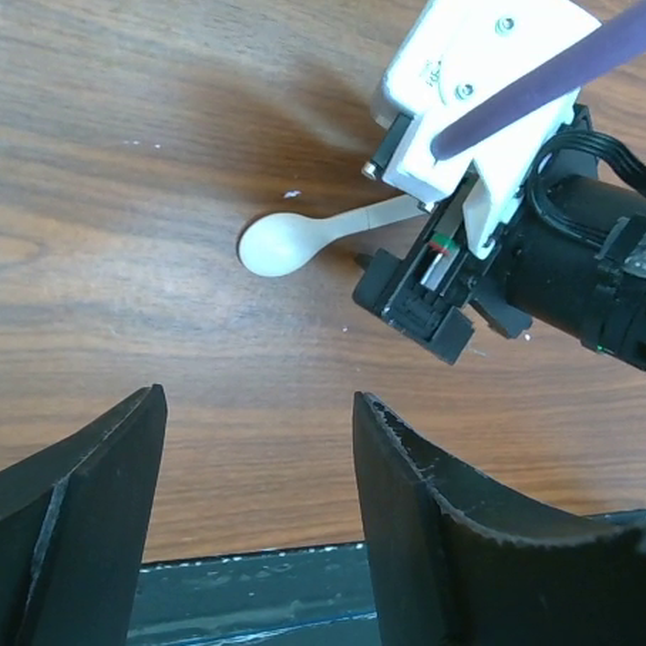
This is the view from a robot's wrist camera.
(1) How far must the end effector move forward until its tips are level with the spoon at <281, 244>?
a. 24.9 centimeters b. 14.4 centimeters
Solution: b
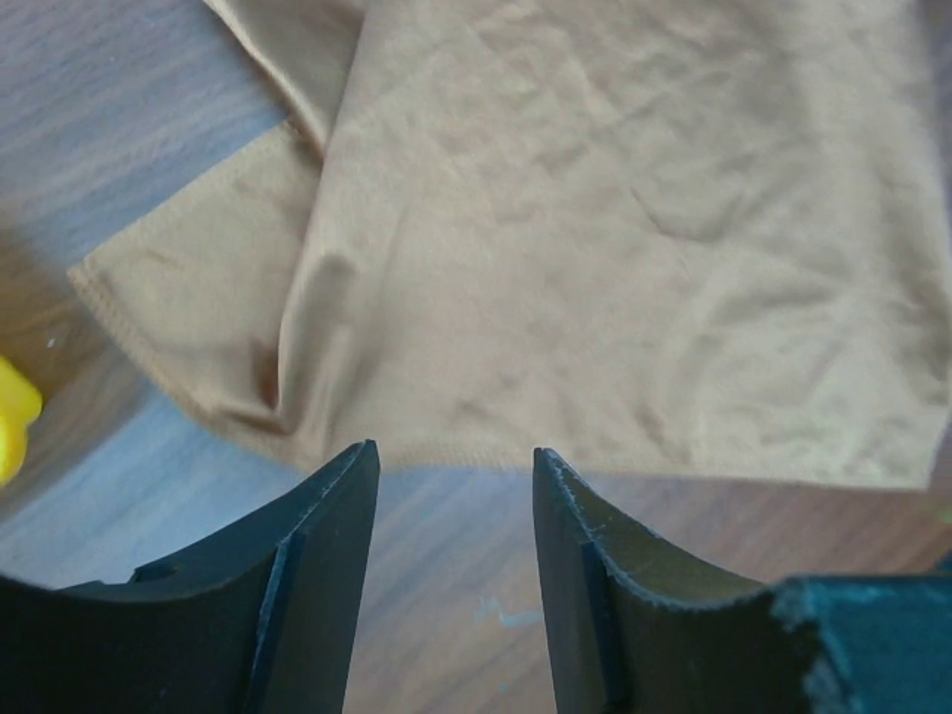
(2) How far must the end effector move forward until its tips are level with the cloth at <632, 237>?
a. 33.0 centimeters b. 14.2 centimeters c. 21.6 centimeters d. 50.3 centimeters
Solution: b
